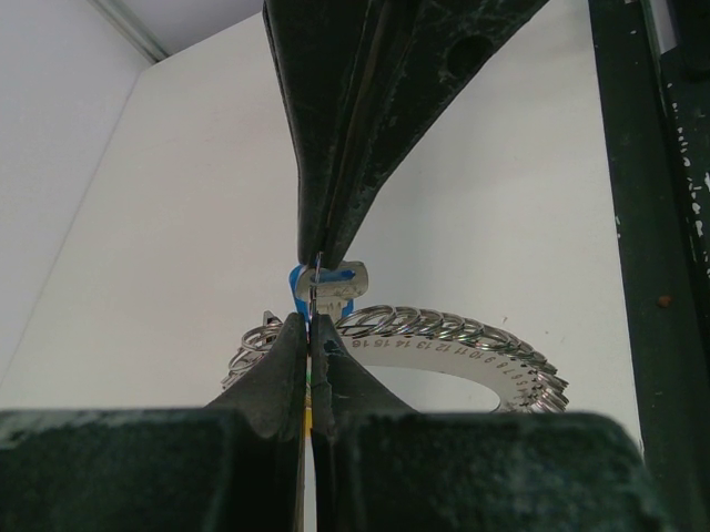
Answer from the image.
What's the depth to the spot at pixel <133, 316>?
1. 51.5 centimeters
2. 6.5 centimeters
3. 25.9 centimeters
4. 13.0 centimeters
1
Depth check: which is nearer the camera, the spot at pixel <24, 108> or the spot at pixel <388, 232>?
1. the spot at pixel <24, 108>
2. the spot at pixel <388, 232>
2
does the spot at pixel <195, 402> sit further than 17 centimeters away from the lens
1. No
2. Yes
2
